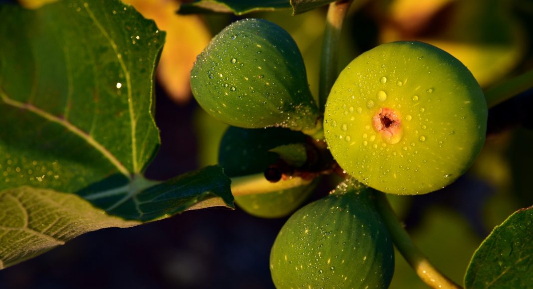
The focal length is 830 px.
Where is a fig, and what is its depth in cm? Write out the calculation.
Location: (405, 118)
Edge pixels: (326, 119), (485, 118)
Span in the image = √((485 − 326)² + (119 − 118)²) = 159 px
True span ≈ 4.2 cm
Distance = focal length × true span ÷ span in the image = 830 × 4.2 ÷ 159 = 21.9 cm
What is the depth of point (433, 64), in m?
0.217
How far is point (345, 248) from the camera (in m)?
0.234
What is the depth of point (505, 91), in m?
0.256
